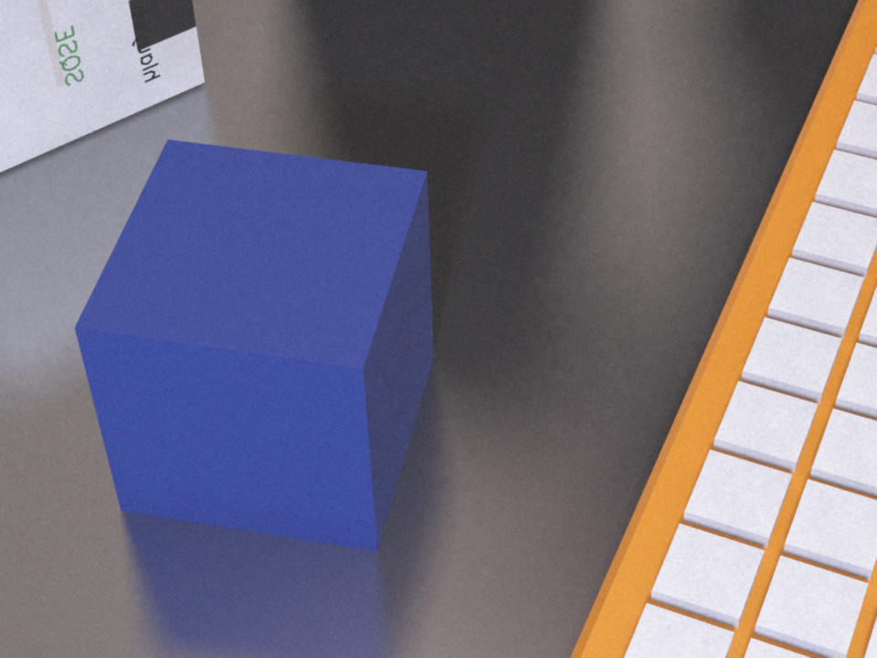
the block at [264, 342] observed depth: 0.30 m
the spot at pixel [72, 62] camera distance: 0.40 m
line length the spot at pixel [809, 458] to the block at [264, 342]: 0.11 m
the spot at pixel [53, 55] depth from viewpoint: 0.40 m
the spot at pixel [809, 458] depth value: 0.33 m
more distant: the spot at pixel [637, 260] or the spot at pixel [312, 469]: the spot at pixel [637, 260]
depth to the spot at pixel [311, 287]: 0.31 m
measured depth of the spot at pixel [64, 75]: 0.40 m
